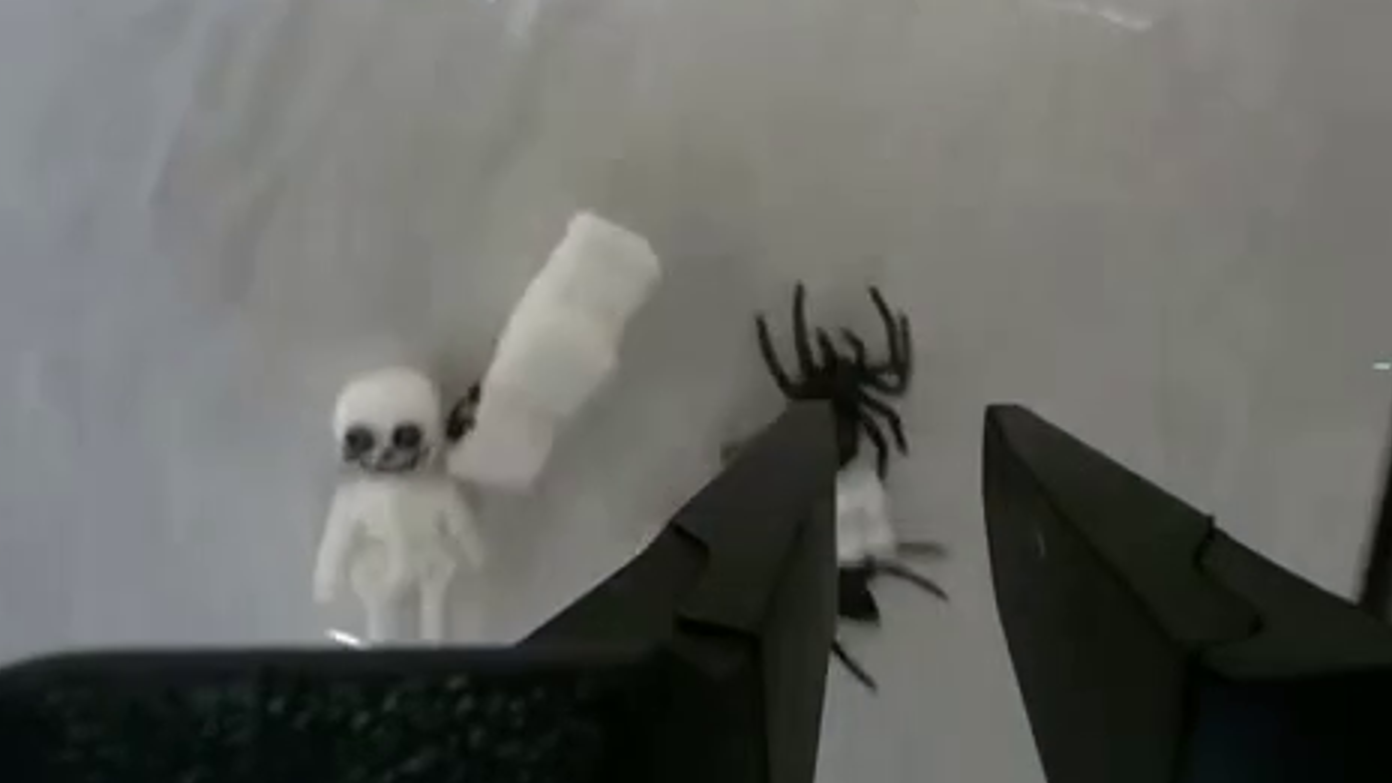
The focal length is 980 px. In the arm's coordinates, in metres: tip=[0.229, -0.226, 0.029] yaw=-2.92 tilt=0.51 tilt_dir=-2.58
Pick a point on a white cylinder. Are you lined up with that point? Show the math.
White cylinder: pixel (553, 340)
Where the gripper would land: (788, 374)
Error right in the picture ≈ -0.033 m
Error up in the picture ≈ 0.011 m
Picture right, in the arm's axes = (cos(yaw), sin(yaw)) = (cos(-2.92), sin(-2.92)) = (-0.976, -0.220)
Picture up, in the arm's axes = (-sin(yaw), cos(yaw)) = (0.220, -0.976)
Move = error right × picture right + error up × picture up = -0.033 × (-0.976, -0.220) + 0.011 × (0.220, -0.976) = (0.035, -0.003) m
Target = tip + move = (0.229, -0.226) + (0.035, -0.003) = (0.264, -0.229) m
Length of the move = √(0.035² + (-0.003)²) = 0.035 m
Lined up (within 0.02 m)? 0.035 ≥ 0.02, so no
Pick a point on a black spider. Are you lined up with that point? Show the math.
Black spider: pixel (844, 364)
Where the gripper would land: (788, 374)
Error right in the picture ≈ 0.008 m
Error up in the picture ≈ 0.000 m
Picture right, in the arm's axes = (cos(yaw), sin(yaw)) = (cos(-2.92), sin(-2.92)) = (-0.976, -0.220)
Picture up, in the arm's axes = (-sin(yaw), cos(yaw)) = (0.220, -0.976)
Move = error right × picture right + error up × picture up = 0.008 × (-0.976, -0.220) + 0.000 × (0.220, -0.976) = (-0.008, -0.002) m
Target = tip + move = (0.229, -0.226) + (-0.008, -0.002) = (0.221, -0.228) m
Length of the move = √((-0.008)² + (-0.002)²) = 0.008 m
Lined up (within 0.02 m)? 0.008 < 0.02, so yes
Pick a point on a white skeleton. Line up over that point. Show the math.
White skeleton: pixel (400, 490)
Where the gripper would land: (788, 374)
Error right in the picture ≈ -0.052 m
Error up in the picture ≈ -0.006 m
Picture right, in the arm's axes = (cos(yaw), sin(yaw)) = (cos(-2.92), sin(-2.92)) = (-0.976, -0.220)
Picture up, in the arm's axes = (-sin(yaw), cos(yaw)) = (0.220, -0.976)
Move = error right × picture right + error up × picture up = -0.052 × (-0.976, -0.220) + (-0.006) × (0.220, -0.976) = (0.049, 0.017) m
Target = tip + move = (0.229, -0.226) + (0.049, 0.017) = (0.278, -0.209) m
Length of the move = √(0.049² + 0.017²) = 0.052 m
Already lined up (within 0.02 m)? 0.052 ≥ 0.02, so no
